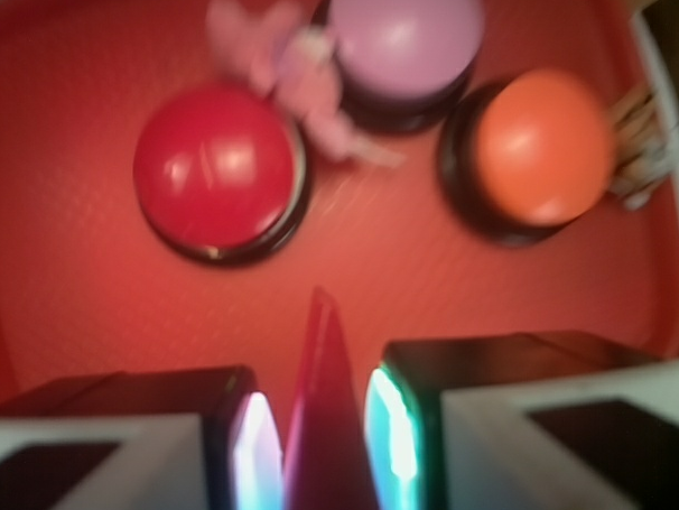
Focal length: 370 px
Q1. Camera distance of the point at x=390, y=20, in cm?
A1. 15.6 cm

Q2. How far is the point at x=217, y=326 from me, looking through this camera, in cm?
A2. 18.5 cm

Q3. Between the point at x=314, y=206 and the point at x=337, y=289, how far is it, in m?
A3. 0.045 m

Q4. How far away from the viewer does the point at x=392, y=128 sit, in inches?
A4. 7.5 in

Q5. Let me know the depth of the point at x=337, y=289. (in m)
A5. 0.194 m

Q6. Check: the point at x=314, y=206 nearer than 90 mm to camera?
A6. no

